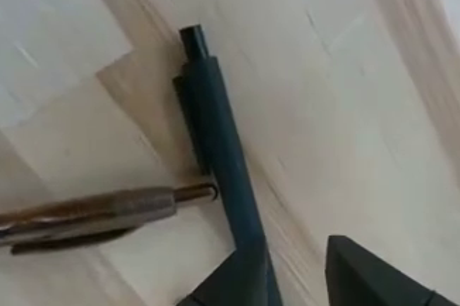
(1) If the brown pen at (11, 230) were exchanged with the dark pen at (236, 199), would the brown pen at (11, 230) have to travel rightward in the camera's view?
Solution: Yes.
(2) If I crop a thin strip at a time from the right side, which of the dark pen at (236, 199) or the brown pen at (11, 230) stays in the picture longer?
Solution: The brown pen.
